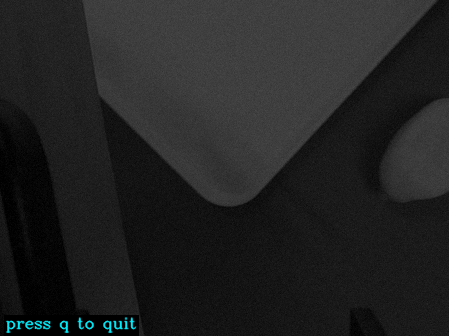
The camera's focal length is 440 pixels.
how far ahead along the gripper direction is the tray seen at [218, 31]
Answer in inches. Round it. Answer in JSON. {"estimate_in": 9}
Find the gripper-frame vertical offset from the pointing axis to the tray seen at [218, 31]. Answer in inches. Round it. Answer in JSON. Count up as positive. {"up_in": 5}
